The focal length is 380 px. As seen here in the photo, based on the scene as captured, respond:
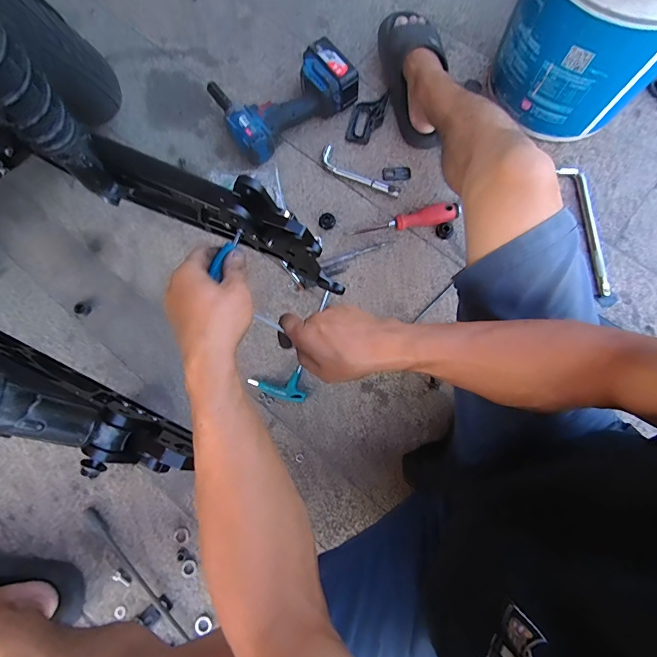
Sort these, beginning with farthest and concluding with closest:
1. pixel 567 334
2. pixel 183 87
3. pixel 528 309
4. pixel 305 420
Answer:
1. pixel 183 87
2. pixel 305 420
3. pixel 528 309
4. pixel 567 334

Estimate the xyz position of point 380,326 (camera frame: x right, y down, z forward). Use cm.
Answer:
(5.2, -0.2, 38.0)

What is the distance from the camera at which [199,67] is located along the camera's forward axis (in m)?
0.762

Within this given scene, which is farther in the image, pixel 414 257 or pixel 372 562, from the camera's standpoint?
pixel 414 257

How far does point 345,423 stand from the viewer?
0.616 metres

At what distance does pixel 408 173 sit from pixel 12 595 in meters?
0.896

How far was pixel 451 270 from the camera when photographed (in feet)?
2.178

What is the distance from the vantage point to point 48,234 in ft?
2.292

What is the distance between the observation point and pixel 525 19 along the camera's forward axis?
0.577 metres

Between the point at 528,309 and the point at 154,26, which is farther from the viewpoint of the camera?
the point at 154,26

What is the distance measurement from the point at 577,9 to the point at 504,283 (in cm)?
41.7

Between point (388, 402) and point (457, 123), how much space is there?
0.433m

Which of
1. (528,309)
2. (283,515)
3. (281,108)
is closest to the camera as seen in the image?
(283,515)

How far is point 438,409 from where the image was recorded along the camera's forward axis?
61.3 centimetres

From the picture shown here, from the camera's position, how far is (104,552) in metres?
0.580

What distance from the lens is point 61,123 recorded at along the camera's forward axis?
12.78 inches

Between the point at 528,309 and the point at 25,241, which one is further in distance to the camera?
the point at 25,241

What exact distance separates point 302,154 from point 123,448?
603 mm

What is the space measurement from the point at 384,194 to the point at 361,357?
1.413 ft

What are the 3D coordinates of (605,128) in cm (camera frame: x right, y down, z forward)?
(50.5, -36.5, 69.3)

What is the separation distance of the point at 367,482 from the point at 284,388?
0.197 metres

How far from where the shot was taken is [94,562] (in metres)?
0.578

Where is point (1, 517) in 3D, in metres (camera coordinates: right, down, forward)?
(-0.515, 0.297, 0.599)
